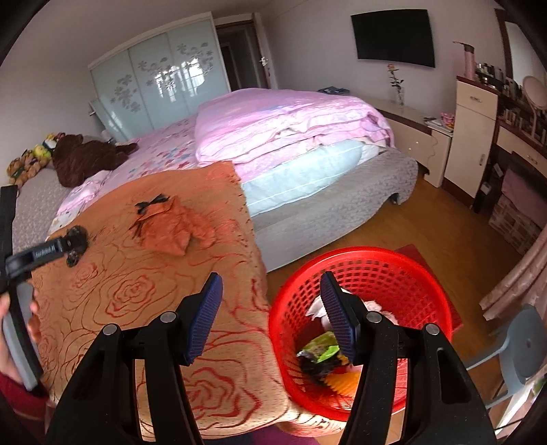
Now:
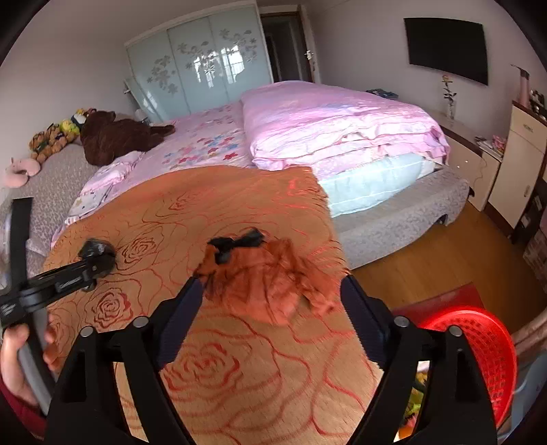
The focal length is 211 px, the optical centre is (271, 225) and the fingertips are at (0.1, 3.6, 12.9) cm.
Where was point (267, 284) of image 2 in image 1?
[166, 224]
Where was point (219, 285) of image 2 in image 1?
[143, 232]
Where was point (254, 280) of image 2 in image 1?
[159, 223]
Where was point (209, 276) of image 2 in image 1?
[136, 226]
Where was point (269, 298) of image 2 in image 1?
[168, 233]
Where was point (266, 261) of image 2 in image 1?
[164, 210]
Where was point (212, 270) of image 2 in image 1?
[136, 220]
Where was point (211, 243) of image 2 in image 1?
[137, 205]
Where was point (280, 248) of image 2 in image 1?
[172, 201]
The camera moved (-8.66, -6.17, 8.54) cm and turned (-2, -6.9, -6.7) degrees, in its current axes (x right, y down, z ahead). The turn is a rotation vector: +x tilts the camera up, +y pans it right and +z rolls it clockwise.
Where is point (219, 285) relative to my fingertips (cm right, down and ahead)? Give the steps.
Same point in image 1: (143, 232)
Lens distortion: too large to triangulate
Estimated depth: about 14.1 cm
Right of the camera: about -3.6 cm
Down from the camera: about 4.2 cm
From the fingertips = (right, down, depth) - fingertips = (-3.6, 4.2, 14.1) - (0.1, 3.6, 12.9) = (-3.7, 0.6, 1.2) cm
Would closing now pinch that exact spot? maybe
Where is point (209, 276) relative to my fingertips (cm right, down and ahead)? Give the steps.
Same point in image 1: (136, 226)
Lens distortion: too large to triangulate
Estimated depth: about 14.0 cm
Right of the camera: about -4.3 cm
Down from the camera: about 3.5 cm
From the fingertips = (right, down, depth) - fingertips = (-4.3, 3.5, 14.0) - (0.1, 3.6, 12.9) = (-4.4, -0.1, 1.1) cm
Would closing now pinch that exact spot? maybe
